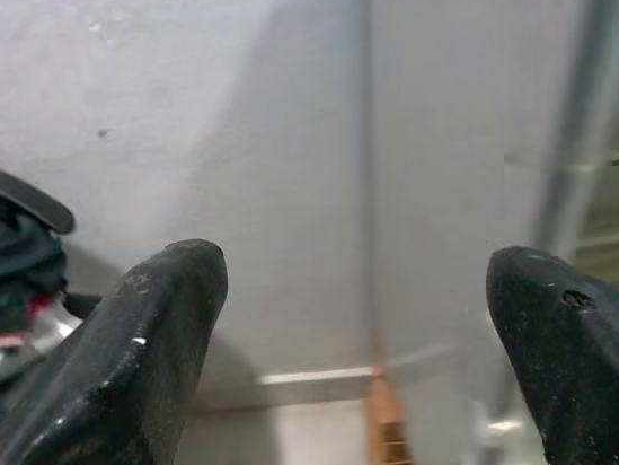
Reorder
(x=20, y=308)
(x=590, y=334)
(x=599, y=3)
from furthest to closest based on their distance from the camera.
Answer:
(x=20, y=308) → (x=599, y=3) → (x=590, y=334)

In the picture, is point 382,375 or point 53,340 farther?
point 382,375

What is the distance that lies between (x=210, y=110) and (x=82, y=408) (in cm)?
69.1

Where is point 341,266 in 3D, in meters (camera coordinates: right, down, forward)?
(0.060, 0.065, 0.857)

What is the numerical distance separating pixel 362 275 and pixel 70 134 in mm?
548

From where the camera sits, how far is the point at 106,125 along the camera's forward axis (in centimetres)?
70.7

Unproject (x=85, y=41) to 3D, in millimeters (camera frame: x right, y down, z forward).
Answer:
(-313, -267, 642)

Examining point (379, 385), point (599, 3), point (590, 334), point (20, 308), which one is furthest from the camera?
point (379, 385)

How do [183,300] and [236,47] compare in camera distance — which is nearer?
[183,300]

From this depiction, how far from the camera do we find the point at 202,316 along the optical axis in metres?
0.088

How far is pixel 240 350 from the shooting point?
941mm

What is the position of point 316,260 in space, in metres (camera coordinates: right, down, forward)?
(0.013, 0.052, 0.847)

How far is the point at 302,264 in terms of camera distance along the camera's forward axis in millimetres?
851

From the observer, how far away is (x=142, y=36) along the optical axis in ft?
2.111

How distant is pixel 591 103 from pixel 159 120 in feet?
2.026

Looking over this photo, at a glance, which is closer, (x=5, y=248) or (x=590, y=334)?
(x=590, y=334)

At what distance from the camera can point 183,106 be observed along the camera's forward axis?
697 mm

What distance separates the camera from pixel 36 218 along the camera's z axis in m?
0.645

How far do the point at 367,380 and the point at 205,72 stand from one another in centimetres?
70.3

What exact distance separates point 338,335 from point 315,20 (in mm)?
595

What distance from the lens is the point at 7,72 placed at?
2.161ft

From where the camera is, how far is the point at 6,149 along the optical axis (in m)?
0.716
